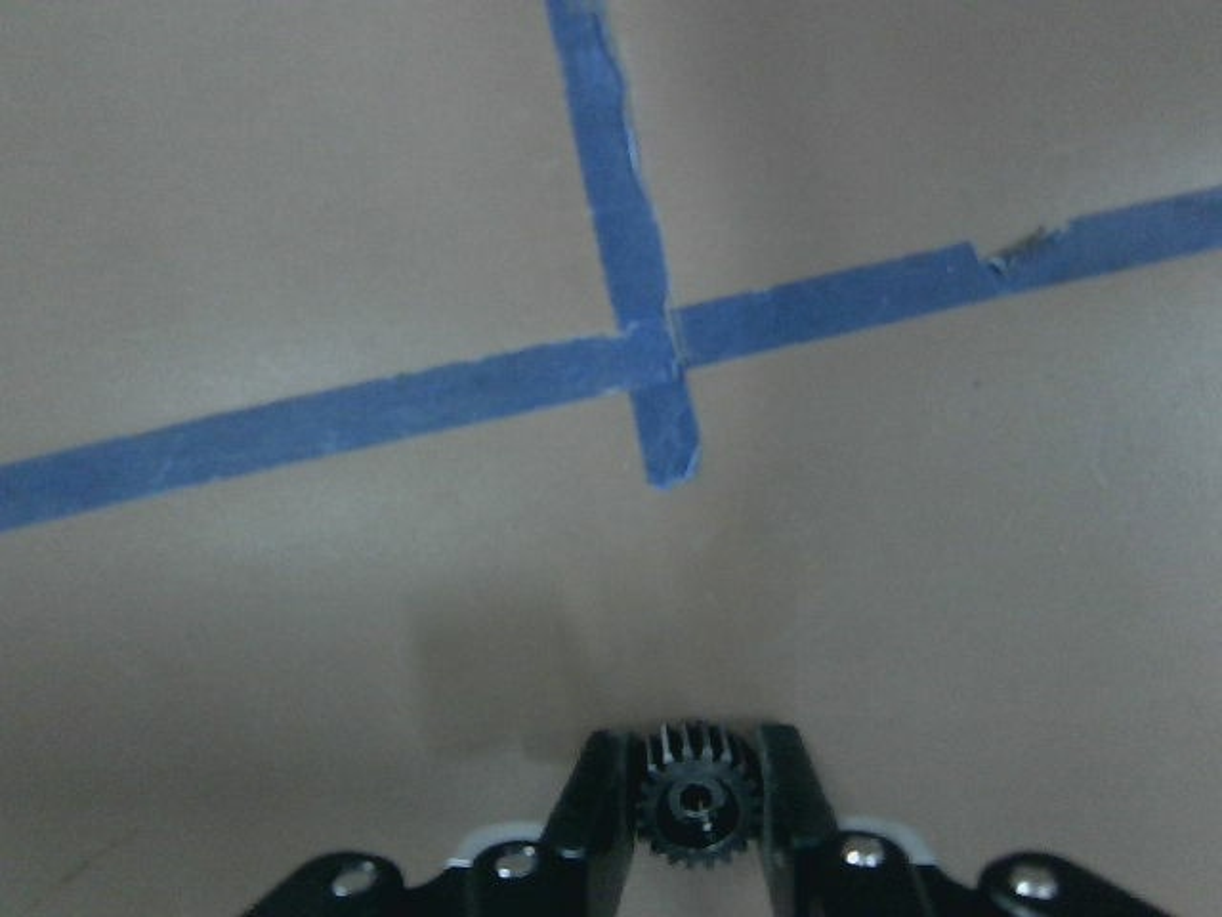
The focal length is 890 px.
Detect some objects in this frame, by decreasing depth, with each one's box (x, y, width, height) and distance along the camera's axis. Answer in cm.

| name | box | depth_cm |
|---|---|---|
| blue tape | [676, 189, 546, 178] | 14.6 |
| blue tape | [0, 327, 672, 204] | 13.9 |
| blue tape | [546, 0, 153, 487] | 13.8 |

